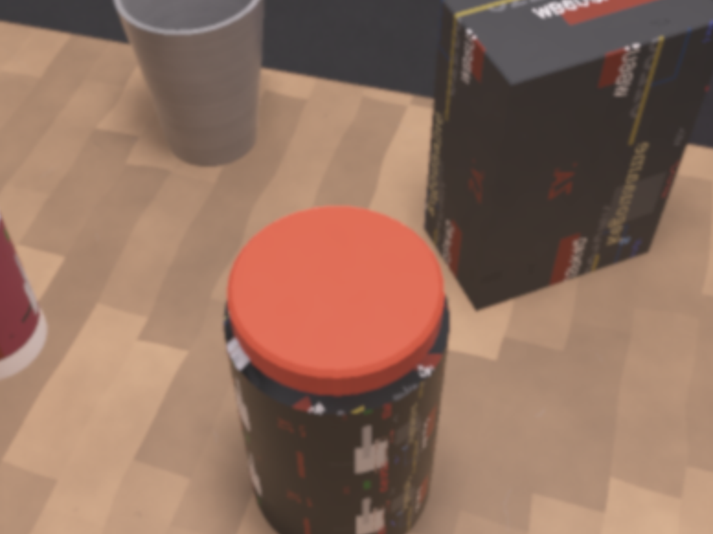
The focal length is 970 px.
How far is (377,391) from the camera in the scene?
33.6 centimetres

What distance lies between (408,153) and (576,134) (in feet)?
0.56

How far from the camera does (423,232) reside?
1.843ft

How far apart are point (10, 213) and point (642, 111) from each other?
1.185 feet

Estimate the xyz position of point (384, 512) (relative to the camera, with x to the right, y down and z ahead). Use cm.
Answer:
(1.2, 10.2, 40.6)

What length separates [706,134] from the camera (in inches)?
69.86

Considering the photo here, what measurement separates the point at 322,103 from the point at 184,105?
11.3cm

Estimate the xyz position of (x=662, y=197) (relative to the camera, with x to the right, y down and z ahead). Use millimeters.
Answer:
(156, -36, 514)

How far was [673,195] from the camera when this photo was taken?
1.899 feet

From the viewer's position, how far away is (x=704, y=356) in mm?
508

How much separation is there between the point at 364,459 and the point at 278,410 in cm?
4.2

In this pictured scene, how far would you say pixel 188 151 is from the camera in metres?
0.59

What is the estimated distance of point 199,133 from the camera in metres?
0.57

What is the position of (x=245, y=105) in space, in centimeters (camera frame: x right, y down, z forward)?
(-6.5, -9.5, 56.7)

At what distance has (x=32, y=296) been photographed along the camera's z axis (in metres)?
0.49

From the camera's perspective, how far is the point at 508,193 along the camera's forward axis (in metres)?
0.46
